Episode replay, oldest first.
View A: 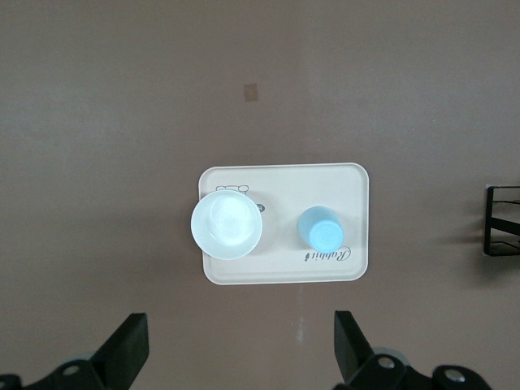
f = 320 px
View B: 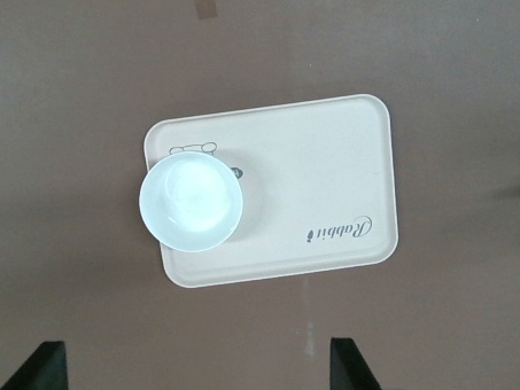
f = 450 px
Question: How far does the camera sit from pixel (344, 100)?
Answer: About 55.6 cm.

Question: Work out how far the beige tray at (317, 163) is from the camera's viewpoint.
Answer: Maybe 57.0 cm.

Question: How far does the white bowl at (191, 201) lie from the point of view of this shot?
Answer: Somewhere near 55.1 cm.

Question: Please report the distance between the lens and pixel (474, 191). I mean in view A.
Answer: About 57.6 cm.

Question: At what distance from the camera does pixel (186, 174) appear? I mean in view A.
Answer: Approximately 57.3 cm.

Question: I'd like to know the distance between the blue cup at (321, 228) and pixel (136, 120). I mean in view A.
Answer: Approximately 37.5 cm.

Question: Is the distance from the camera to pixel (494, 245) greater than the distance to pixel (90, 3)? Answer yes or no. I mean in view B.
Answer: Yes

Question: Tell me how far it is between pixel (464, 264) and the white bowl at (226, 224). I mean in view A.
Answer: Close to 45.6 cm.

